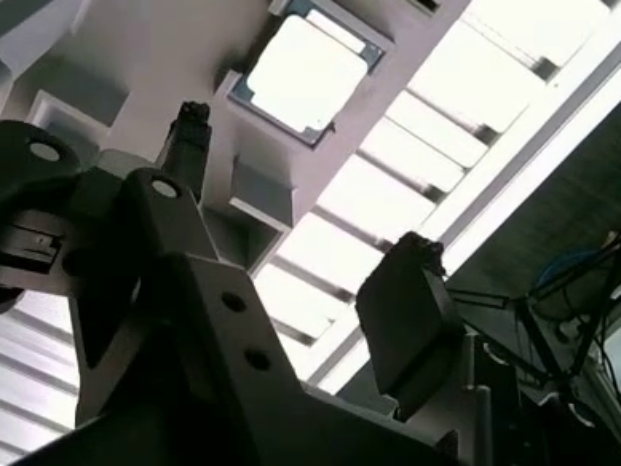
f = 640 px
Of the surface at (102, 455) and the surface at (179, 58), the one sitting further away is the surface at (179, 58).
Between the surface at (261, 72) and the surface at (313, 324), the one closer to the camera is the surface at (261, 72).
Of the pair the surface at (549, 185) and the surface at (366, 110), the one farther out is the surface at (549, 185).
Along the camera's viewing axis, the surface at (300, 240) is 35.4 centimetres out.
